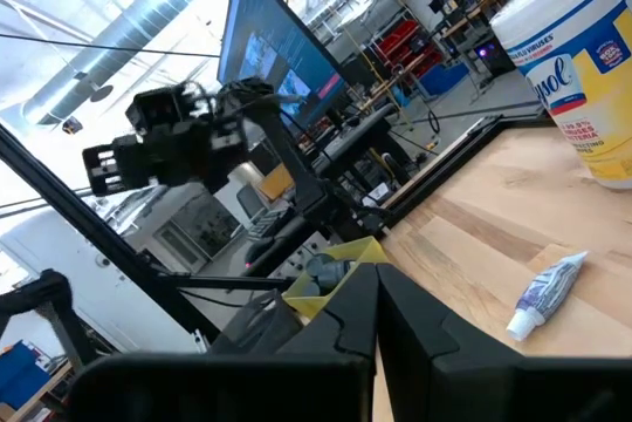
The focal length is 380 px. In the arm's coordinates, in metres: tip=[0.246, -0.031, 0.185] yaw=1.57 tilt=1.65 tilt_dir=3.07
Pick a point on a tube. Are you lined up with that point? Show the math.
Tube: at (545, 293)
Going straight down, the gripper lands: below the image
Gap right in the image ≈ 0.060 m
Gap up in the image ≈ 0.195 m
Image right, in the arm's axes = (cos(yaw), sin(yaw)) = (cos(1.57), sin(1.57)) = (0.001, 1.000)
Image up, in the arm's axes = (-sin(yaw), cos(yaw)) = (-1.000, 0.001)
Move = gap right × image right + gap up × image up = 0.060 × (0.001, 1.000) + 0.195 × (-1.000, 0.001) = (-0.195, 0.060) m
Goal = tip + move = (0.246, -0.031) + (-0.195, 0.060) = (0.051, 0.029) m
Length of the move = √((-0.195)² + 0.060²) = 0.204 m
Lined up (within 0.02 m)? 0.204 ≥ 0.02, so no
